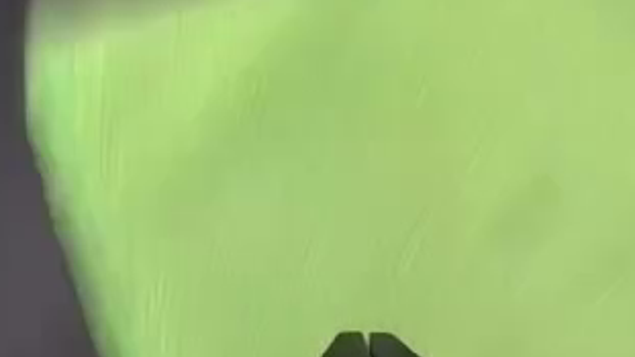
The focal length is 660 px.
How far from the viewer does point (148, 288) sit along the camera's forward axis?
0.136m

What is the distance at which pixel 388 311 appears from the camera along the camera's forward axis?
13.7cm

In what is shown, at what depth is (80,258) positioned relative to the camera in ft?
0.479

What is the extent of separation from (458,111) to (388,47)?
0.020 m

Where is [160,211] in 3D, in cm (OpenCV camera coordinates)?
(-3.3, 0.7, 13.8)

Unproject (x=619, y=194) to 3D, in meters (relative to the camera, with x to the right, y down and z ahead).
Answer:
(0.065, 0.004, 0.144)

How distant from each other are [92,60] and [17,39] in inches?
0.98

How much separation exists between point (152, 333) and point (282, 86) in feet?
0.194

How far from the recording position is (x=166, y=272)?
0.448 ft

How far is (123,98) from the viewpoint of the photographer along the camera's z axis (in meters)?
0.141

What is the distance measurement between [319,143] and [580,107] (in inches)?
2.26

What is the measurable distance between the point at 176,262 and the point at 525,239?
0.243 ft

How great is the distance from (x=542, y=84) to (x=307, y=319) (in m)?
0.072

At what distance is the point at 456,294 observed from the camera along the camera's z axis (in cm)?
13.8

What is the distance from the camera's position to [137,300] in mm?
136

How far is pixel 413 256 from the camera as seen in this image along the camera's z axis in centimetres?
13.9

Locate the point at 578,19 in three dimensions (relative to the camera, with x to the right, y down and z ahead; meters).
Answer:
(0.057, -0.034, 0.150)

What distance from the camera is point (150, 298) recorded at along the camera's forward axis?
0.136 m
